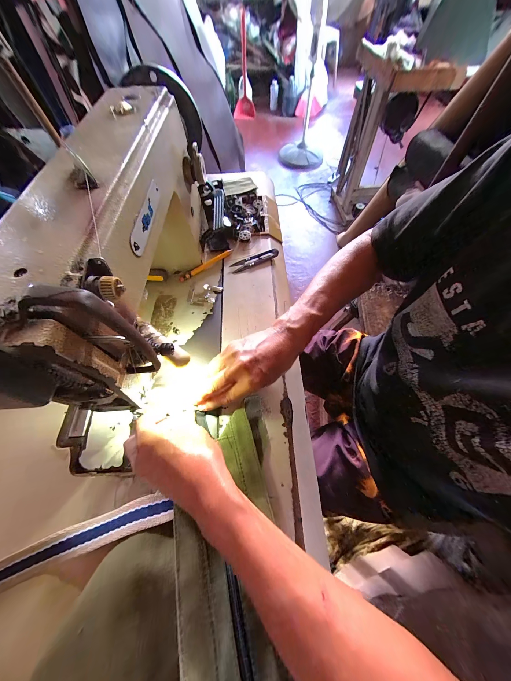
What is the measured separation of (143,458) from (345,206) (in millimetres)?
2024

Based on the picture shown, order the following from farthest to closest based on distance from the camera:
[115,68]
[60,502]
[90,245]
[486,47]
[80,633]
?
[486,47] > [115,68] > [60,502] > [80,633] > [90,245]

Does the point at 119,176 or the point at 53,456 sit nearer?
the point at 119,176

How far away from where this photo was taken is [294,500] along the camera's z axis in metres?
0.255

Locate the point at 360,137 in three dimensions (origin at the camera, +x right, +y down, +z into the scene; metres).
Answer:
(0.672, -1.297, 1.389)

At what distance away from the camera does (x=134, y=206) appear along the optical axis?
20.2cm

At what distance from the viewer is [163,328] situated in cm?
37.5

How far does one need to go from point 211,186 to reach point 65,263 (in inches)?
16.51

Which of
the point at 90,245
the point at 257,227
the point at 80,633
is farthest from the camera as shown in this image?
the point at 257,227

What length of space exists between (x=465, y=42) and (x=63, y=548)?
2.109 metres

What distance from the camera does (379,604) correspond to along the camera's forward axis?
51.2cm

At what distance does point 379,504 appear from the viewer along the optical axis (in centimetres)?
39.0

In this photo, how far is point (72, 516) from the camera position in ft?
0.825

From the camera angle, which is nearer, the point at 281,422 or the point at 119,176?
the point at 119,176

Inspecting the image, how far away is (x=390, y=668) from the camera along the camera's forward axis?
0.144 meters

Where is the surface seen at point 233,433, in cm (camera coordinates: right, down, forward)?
(-2.7, 11.3, 27.5)

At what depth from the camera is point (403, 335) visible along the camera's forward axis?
12.07 inches

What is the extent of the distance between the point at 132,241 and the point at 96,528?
0.978 feet

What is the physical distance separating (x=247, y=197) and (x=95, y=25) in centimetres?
75.6

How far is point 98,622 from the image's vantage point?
0.192 meters

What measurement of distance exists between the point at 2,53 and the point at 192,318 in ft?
1.865

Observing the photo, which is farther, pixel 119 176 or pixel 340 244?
pixel 340 244

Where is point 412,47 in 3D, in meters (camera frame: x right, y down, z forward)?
(0.733, -1.369, 1.011)
